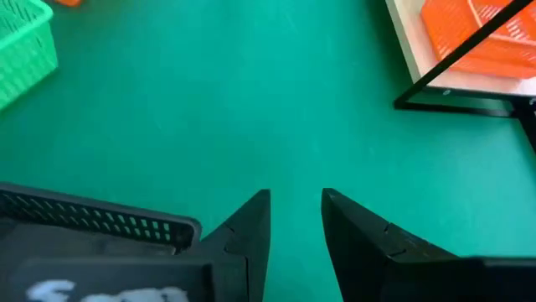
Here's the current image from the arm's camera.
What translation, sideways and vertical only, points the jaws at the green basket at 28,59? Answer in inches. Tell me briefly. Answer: You'd go 7.5in to the left and 2.0in up.
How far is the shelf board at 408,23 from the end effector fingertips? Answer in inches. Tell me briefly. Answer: The gap is 11.9in.
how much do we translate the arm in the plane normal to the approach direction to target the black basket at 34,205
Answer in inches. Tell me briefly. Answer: That's 6.0in to the left and 1.2in down.
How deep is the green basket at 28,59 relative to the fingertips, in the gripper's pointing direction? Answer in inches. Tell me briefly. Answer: Roughly 4.7in.
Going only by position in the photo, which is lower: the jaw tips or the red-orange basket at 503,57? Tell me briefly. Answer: The jaw tips are lower in the photo.
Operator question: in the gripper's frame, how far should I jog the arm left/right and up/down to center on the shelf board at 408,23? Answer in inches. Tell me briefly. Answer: Move the gripper 5.8in to the right and 3.4in up.
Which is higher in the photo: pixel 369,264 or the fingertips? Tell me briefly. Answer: In the photo, the fingertips appear higher than pixel 369,264.
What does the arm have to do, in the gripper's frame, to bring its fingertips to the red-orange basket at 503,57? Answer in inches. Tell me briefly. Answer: Move 9.1in to the right, 2.0in up and 7.9in forward.
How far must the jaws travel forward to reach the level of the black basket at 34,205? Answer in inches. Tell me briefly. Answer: Approximately 1.8in.
